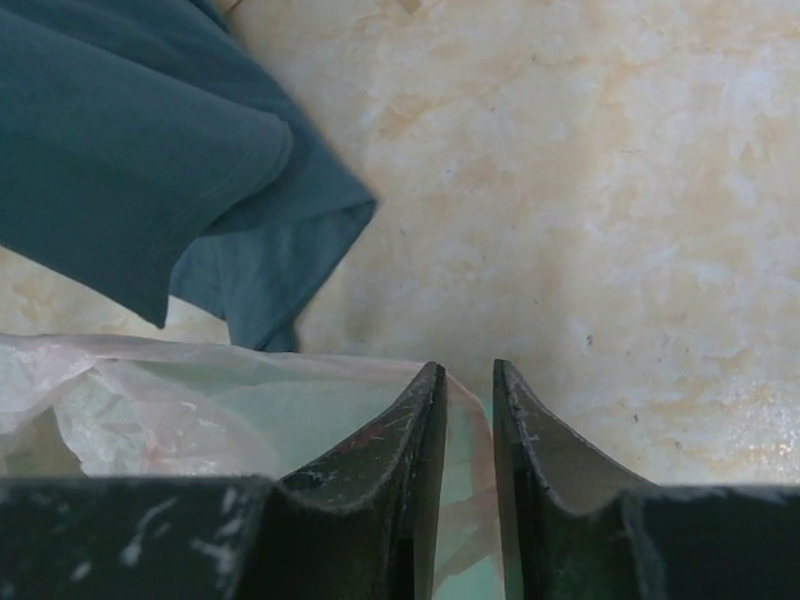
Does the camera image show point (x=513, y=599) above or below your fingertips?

below

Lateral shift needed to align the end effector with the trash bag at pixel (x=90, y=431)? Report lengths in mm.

left: 114 mm

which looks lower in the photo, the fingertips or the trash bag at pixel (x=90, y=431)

the trash bag at pixel (x=90, y=431)

